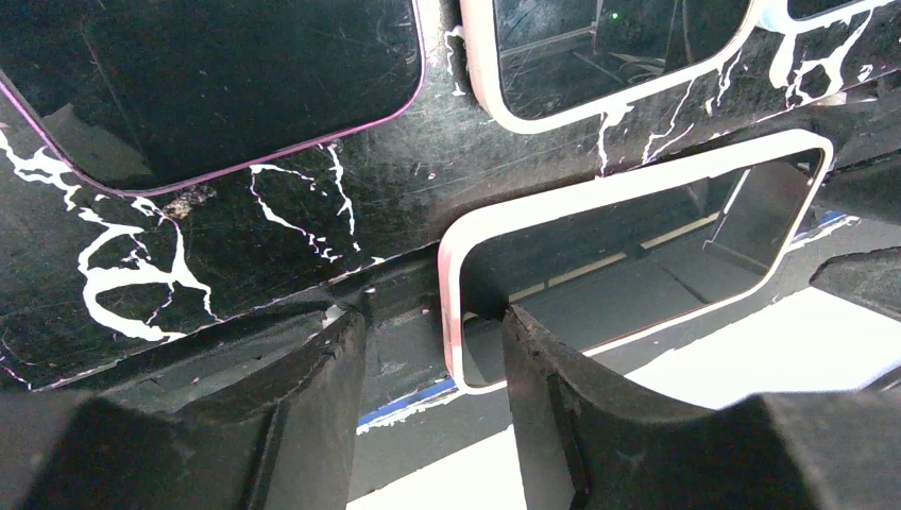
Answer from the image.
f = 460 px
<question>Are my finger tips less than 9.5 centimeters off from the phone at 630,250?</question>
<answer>Yes</answer>
